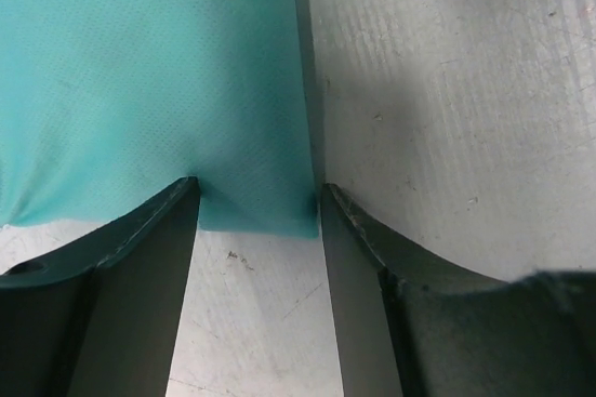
Which side would I find the cloth near (x=115, y=56) on relative to my fingers, left or right? Tell me briefly.

Left, that's it.

Give the along-axis distance from the fingertip plane to the cloth near (x=115, y=56). Tell me briefly.

About 3.4 cm along the axis.

